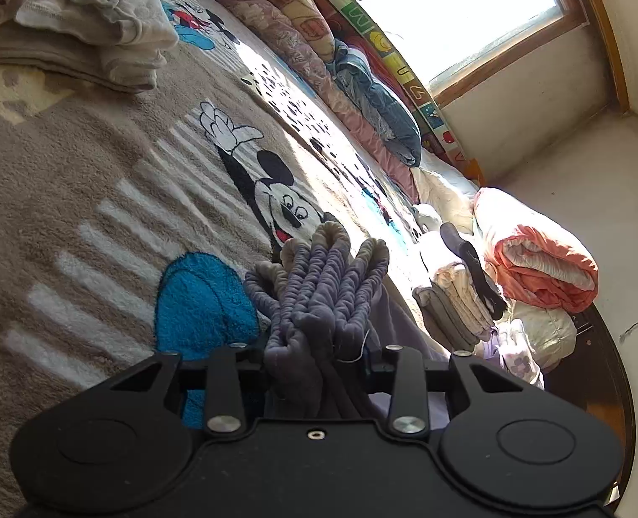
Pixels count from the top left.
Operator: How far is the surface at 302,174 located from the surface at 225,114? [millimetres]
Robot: 133 millimetres
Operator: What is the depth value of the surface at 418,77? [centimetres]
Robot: 138.6 centimetres
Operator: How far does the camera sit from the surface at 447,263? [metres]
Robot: 0.510 metres
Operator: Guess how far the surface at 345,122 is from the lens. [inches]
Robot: 42.0 inches
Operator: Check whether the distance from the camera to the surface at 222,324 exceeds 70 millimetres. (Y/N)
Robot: Y
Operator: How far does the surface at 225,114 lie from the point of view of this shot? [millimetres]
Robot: 338 millimetres
